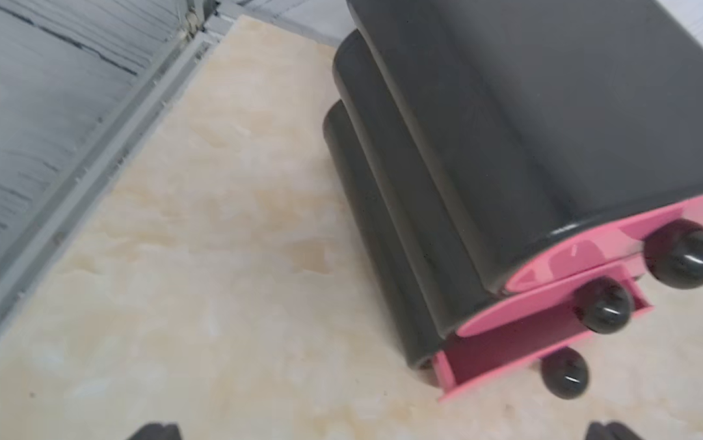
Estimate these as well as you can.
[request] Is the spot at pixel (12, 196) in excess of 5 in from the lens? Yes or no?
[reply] yes
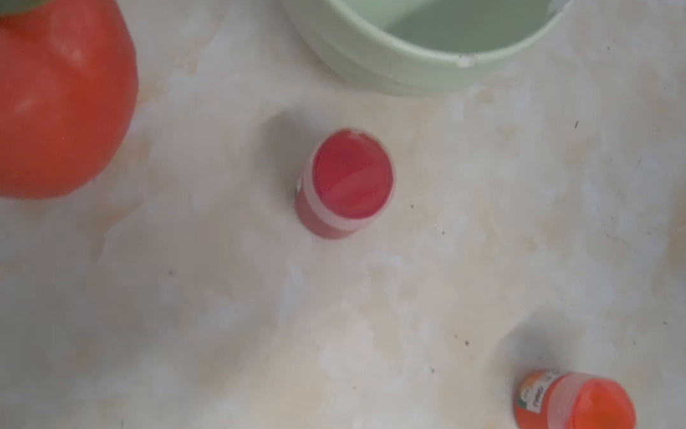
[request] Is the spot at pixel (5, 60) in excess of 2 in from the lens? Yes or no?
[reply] yes
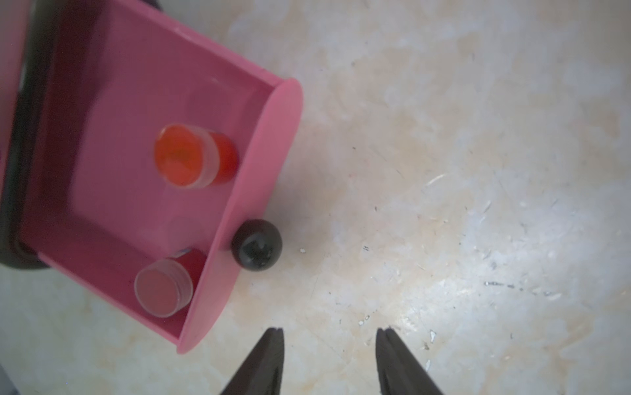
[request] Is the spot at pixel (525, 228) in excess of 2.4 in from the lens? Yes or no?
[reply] yes
